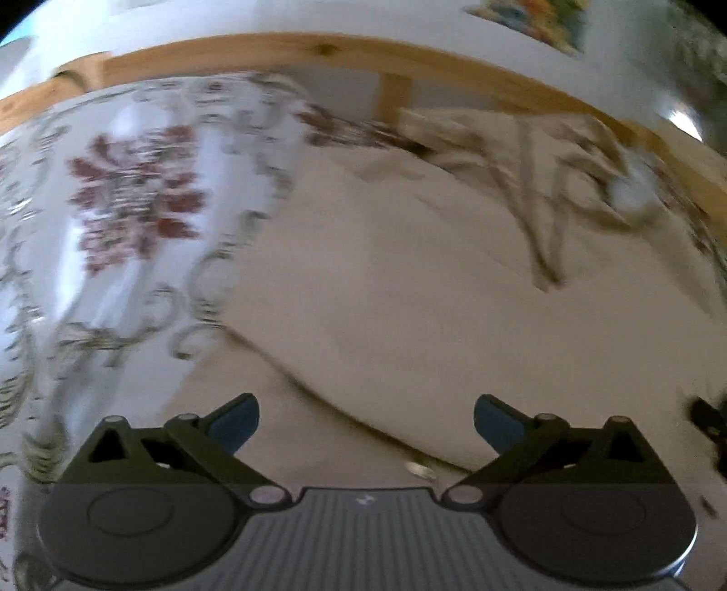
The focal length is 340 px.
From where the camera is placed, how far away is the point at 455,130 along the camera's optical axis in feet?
1.115

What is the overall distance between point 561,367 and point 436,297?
0.394 feet

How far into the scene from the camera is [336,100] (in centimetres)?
42.3

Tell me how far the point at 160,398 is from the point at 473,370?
0.687ft

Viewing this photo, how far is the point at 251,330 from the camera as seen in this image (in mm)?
209

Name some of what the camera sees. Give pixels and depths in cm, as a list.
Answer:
- pale bedspread (131, 217): 22.5 cm

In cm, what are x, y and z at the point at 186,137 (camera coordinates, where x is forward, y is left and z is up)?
(28.2, 18.9, 18.7)

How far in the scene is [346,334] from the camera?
0.223 meters

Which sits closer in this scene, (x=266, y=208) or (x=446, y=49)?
(x=266, y=208)

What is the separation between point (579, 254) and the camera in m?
0.309

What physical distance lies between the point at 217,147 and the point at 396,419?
31.6cm

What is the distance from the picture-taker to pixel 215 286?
0.247 metres

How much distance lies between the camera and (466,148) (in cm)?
34.2

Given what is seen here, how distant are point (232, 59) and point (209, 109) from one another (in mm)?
134

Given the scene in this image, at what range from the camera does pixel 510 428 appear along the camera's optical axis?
4.09 inches

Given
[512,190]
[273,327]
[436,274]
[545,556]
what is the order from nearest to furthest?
1. [545,556]
2. [273,327]
3. [436,274]
4. [512,190]

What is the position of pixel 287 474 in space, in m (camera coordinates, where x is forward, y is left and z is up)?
(0.156, 0.040, -0.081)

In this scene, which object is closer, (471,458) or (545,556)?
(545,556)
